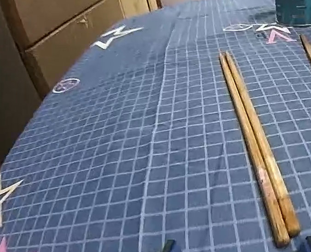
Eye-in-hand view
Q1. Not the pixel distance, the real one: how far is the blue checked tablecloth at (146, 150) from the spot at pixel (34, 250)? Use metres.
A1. 0.108 m

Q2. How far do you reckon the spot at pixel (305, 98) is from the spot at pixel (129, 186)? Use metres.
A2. 0.148 m

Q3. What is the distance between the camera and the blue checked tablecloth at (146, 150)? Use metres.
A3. 0.206 m

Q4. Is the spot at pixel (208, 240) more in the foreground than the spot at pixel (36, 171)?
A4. Yes

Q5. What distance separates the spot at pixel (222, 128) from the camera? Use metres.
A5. 0.198 m

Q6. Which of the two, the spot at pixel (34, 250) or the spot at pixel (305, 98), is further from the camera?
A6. The spot at pixel (305, 98)

